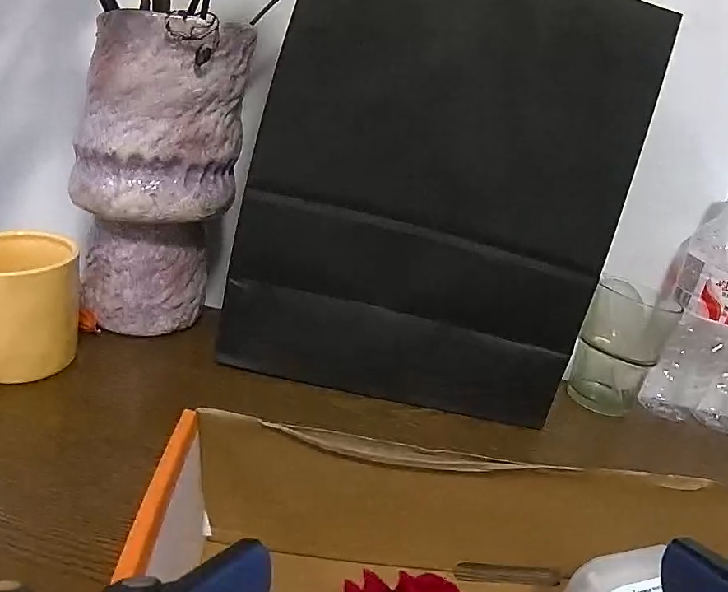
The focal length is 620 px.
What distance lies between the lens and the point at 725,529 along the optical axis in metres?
0.28

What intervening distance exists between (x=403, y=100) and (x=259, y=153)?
0.10m

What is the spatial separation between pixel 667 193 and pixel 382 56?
0.958 feet

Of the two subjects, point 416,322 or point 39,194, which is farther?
point 39,194

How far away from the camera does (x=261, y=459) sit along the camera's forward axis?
0.26 metres

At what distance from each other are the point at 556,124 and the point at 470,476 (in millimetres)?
244

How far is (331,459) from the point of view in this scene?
0.854 feet

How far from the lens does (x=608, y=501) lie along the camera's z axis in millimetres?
270

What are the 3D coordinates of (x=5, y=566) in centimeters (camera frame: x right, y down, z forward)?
(-16.9, 11.2, 22.5)

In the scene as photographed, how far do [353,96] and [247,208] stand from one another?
10.3cm

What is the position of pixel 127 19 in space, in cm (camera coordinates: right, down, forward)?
(-16.6, -19.1, 36.9)

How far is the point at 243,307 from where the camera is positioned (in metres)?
0.43

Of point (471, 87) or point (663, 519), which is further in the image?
point (471, 87)

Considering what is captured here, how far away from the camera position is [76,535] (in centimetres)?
25.6

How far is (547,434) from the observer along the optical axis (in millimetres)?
446

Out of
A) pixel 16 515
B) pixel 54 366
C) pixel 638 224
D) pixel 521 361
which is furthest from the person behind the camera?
pixel 638 224

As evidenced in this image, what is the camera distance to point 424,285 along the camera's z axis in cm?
42.4

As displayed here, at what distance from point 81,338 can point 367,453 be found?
286 millimetres

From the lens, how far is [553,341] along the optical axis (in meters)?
0.43

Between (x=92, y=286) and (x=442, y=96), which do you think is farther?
(x=92, y=286)

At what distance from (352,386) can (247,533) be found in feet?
0.61

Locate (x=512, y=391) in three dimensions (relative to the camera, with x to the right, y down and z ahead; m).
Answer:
(0.109, 0.070, 0.441)

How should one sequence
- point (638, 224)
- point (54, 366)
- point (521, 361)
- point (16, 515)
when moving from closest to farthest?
point (16, 515) → point (54, 366) → point (521, 361) → point (638, 224)
